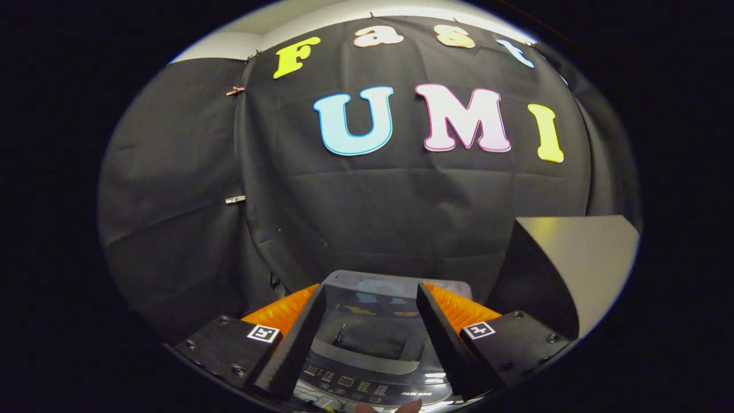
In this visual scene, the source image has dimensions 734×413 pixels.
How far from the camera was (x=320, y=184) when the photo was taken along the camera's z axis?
2.097 feet

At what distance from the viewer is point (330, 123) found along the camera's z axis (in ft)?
1.850

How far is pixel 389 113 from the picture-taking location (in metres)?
0.516

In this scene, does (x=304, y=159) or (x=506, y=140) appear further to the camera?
(x=304, y=159)

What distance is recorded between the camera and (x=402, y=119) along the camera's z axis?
515 mm

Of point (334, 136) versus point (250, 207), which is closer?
point (334, 136)

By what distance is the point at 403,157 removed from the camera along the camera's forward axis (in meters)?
0.554

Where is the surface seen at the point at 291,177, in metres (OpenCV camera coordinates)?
(-0.308, -0.160, 0.658)

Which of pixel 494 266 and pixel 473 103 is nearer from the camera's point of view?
pixel 473 103

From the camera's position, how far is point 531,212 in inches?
19.70

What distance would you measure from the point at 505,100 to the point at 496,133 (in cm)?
17.8

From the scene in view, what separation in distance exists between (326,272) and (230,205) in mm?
606

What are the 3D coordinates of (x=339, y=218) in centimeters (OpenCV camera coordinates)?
(-11.6, 1.7, 66.2)

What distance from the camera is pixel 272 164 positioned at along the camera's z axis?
68.0cm

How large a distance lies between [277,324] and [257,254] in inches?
38.40

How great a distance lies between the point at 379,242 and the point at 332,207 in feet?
0.721

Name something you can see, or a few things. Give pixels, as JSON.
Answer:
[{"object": "control panel", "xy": [361, 385]}, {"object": "small grey top-loading washing machine", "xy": [344, 284]}]

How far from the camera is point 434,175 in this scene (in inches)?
21.67
